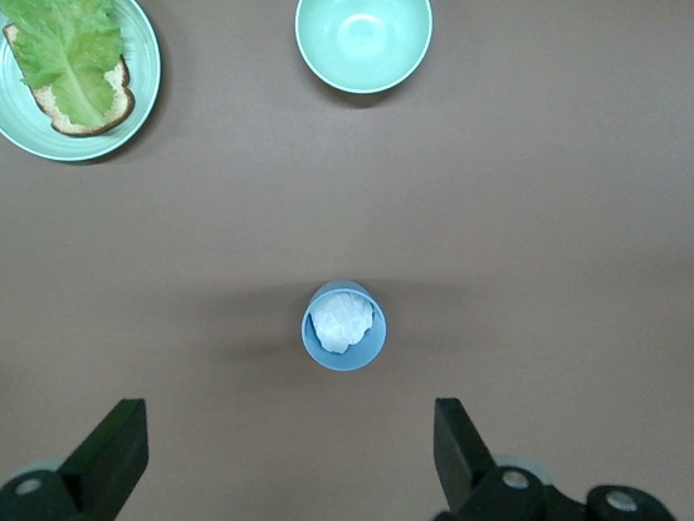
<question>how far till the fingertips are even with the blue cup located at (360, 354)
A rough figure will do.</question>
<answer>~31 centimeters</answer>
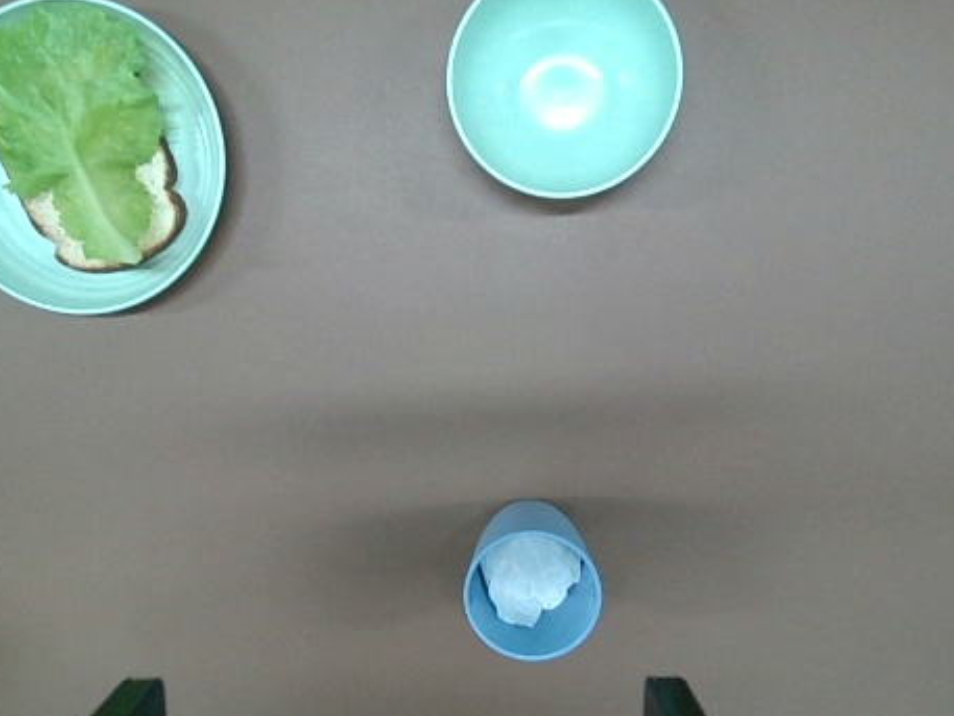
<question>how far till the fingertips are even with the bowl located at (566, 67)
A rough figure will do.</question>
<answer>~36 centimeters</answer>
